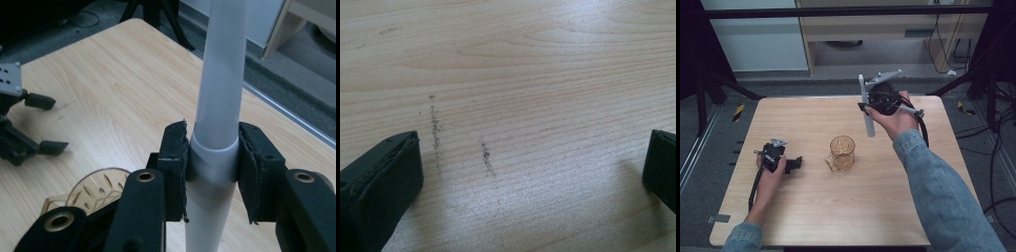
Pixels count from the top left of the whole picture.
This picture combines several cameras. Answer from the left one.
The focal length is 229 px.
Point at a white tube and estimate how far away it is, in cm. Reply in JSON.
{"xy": [221, 89], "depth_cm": 7.7}
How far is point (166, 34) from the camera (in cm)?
157.4
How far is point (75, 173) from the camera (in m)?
0.335
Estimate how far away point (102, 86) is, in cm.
43.7
